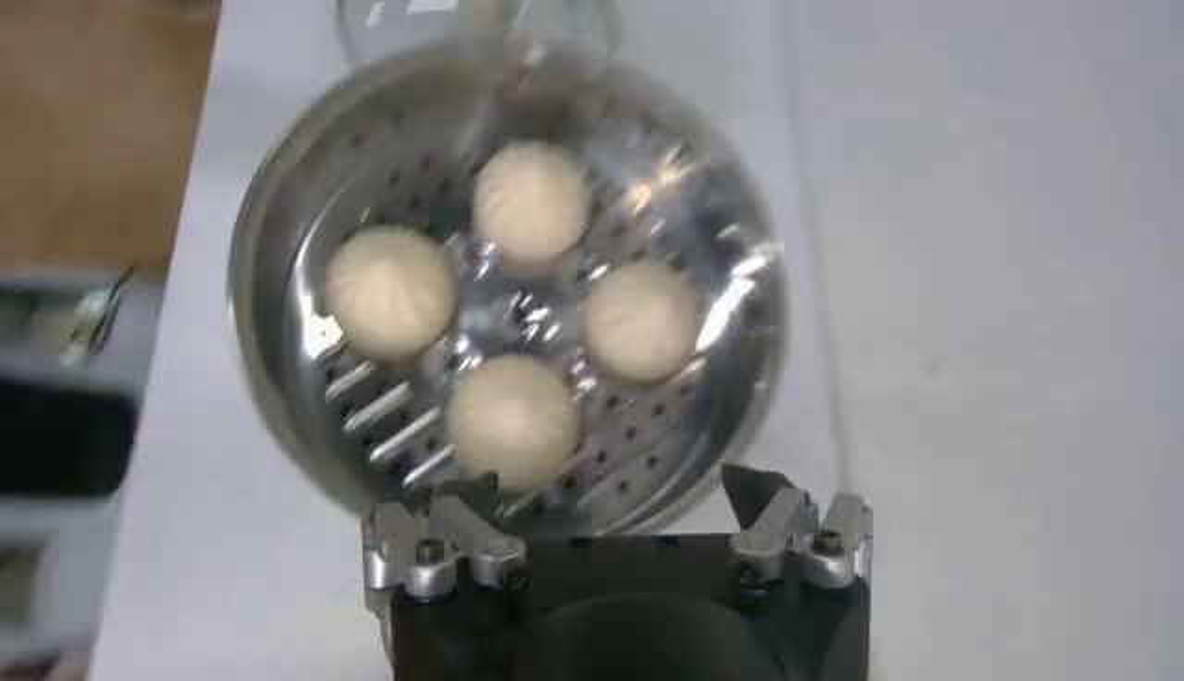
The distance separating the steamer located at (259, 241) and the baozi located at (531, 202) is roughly 150 millimetres.
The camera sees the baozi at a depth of 367 millimetres.
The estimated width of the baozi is 72 millimetres.
